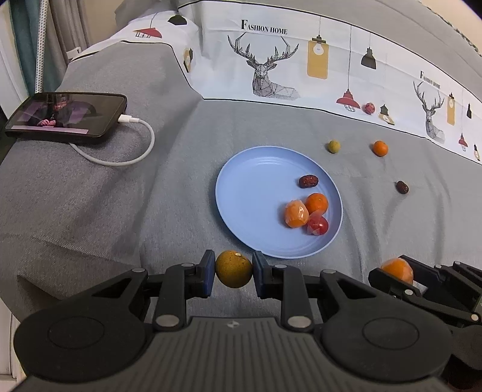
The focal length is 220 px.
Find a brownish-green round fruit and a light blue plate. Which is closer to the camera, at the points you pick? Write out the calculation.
Brownish-green round fruit: pixel (233, 269), depth: about 12.6 cm
Light blue plate: pixel (256, 193), depth: about 34.6 cm
Comparison: 12.6 < 34.6
Closer: brownish-green round fruit
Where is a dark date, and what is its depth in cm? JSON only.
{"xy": [308, 181], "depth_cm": 35.6}
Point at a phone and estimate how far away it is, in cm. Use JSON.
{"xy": [66, 117], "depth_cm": 17.9}
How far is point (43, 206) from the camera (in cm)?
13.8
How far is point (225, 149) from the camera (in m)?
0.398
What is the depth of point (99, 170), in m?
0.182
